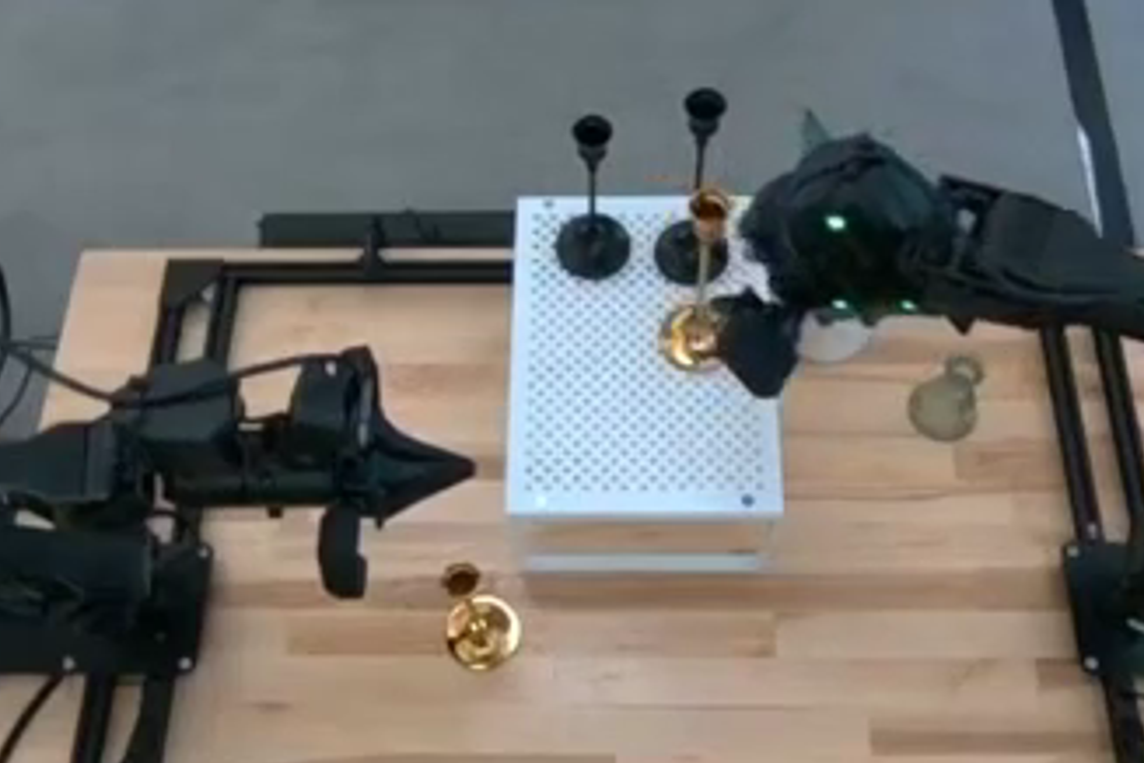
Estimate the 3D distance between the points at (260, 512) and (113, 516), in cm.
9.4
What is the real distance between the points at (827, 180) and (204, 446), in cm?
43.3
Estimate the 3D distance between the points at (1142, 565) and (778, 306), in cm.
36.9
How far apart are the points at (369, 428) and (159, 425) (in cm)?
13.9
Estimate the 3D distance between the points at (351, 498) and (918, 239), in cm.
40.2
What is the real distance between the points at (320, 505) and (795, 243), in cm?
36.9
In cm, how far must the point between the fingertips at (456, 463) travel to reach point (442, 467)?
1.3
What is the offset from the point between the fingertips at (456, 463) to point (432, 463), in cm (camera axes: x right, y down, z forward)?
-1.6, 0.0, -0.9
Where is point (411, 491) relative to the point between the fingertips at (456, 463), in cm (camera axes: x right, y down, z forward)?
-3.2, 2.0, 0.2
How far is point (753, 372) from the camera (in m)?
0.784
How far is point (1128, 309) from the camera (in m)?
0.661
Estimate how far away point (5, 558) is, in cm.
86.6
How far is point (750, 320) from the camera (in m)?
0.779
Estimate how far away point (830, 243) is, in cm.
76.9
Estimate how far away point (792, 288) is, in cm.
79.8
